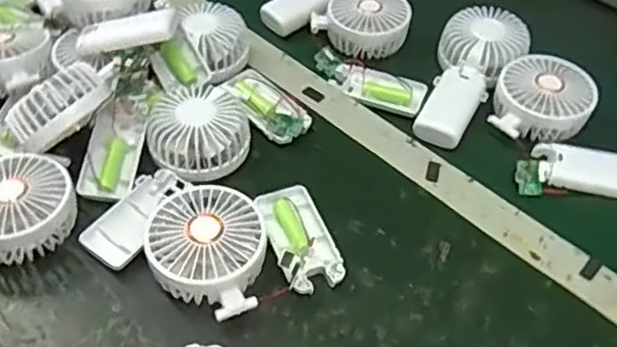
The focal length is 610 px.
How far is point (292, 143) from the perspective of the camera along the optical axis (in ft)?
1.833

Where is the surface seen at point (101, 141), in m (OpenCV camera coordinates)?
(-0.177, -0.028, 0.518)

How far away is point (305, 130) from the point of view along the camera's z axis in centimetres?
55.9

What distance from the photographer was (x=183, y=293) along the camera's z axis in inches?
17.27

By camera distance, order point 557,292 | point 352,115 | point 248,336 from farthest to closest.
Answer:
point 352,115 > point 557,292 > point 248,336

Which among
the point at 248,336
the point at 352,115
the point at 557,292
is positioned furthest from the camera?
the point at 352,115

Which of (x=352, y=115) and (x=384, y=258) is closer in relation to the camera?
(x=384, y=258)

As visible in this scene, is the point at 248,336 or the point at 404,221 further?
the point at 404,221

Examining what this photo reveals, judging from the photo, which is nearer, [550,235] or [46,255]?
[46,255]

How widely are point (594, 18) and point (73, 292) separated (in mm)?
1053

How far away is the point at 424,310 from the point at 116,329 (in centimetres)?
22.5

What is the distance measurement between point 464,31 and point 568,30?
0.619m

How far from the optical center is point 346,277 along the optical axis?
0.469 m

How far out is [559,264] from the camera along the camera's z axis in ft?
1.613

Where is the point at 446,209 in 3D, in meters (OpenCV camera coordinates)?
(0.116, 0.030, 0.526)

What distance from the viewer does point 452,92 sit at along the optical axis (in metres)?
0.617

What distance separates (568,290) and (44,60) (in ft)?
1.615

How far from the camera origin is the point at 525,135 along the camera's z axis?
1.937 ft

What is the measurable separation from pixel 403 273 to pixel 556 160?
20.1 cm

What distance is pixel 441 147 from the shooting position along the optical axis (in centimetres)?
58.4

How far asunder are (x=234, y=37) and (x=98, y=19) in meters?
0.131

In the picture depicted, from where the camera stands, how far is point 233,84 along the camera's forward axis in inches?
23.31

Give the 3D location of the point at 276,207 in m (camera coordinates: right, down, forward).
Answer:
(-0.027, 0.028, 0.502)
